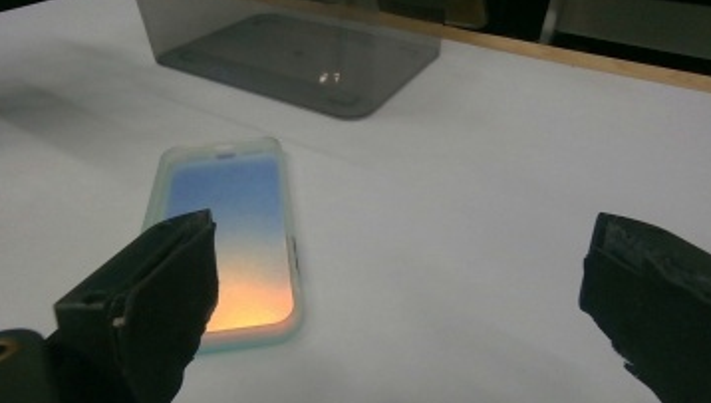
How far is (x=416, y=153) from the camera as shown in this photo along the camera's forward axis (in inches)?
11.12

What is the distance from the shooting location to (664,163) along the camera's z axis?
27.5 cm

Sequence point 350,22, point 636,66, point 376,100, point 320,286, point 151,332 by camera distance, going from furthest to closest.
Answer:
point 636,66 > point 376,100 > point 350,22 > point 320,286 > point 151,332

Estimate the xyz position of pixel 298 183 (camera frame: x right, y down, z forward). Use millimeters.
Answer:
(-34, -11, 259)

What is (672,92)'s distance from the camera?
35.3 centimetres

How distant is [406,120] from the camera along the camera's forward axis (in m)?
0.32

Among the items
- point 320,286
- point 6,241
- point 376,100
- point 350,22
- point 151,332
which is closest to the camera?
point 151,332

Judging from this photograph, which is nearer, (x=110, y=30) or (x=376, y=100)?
(x=376, y=100)

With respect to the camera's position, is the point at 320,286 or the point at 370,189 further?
the point at 370,189

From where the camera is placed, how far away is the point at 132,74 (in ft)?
1.24

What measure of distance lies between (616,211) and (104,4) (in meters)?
0.59

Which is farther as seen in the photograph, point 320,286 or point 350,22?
point 350,22

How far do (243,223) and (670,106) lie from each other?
0.33 meters

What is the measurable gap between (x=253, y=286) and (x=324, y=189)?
78 mm

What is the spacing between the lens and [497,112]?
0.33m

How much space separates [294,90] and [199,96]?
8.3 centimetres

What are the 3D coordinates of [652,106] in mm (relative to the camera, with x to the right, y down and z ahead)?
(231, -74, 335)

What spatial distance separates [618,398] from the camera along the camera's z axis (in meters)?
0.16

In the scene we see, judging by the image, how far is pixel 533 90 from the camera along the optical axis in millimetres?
355

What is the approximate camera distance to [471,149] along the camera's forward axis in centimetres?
28.7

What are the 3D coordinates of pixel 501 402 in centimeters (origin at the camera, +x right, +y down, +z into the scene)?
(5.4, 7.4, 15.8)

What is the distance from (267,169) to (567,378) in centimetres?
19.3

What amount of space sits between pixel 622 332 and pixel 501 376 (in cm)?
9.9
